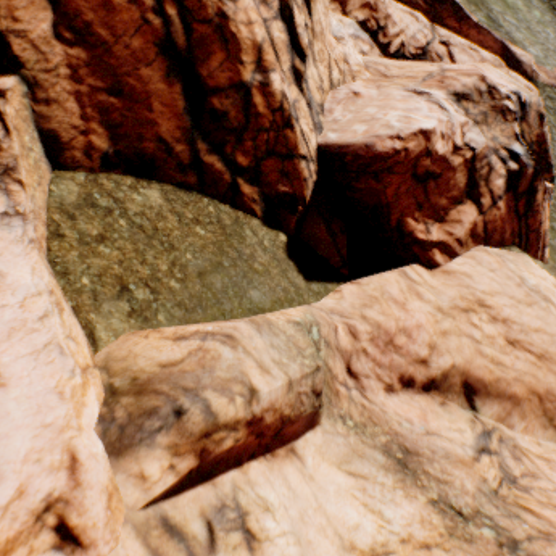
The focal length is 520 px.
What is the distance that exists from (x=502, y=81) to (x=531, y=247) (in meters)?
8.44

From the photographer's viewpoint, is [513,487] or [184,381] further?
[513,487]

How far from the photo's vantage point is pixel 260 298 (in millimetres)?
16042

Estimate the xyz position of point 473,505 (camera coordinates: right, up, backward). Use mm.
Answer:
(4756, -5338, -13561)

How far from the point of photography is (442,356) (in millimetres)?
16916

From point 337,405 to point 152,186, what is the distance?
855 cm

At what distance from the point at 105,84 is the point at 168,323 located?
7.41 meters

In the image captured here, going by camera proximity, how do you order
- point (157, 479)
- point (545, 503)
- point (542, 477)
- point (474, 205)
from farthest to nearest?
point (474, 205) → point (542, 477) → point (545, 503) → point (157, 479)

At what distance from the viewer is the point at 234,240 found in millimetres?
16727

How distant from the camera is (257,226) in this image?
1754cm

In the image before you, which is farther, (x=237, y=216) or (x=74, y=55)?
(x=237, y=216)

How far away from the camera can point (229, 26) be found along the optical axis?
1619 centimetres

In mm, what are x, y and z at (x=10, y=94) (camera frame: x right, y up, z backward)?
(-7132, 4939, -13323)

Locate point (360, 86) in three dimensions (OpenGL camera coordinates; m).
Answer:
(3.90, 9.11, -23.09)

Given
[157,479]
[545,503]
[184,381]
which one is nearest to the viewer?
[157,479]

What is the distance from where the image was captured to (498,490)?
1437 centimetres

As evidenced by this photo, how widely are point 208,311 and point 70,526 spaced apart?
22.0ft

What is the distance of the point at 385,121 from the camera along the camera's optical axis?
62.4ft

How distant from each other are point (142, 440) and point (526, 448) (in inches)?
464

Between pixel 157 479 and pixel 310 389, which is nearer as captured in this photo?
pixel 157 479

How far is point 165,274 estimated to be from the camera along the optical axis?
14.8m

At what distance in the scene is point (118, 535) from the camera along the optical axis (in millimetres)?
9605

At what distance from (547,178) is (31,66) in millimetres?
24186
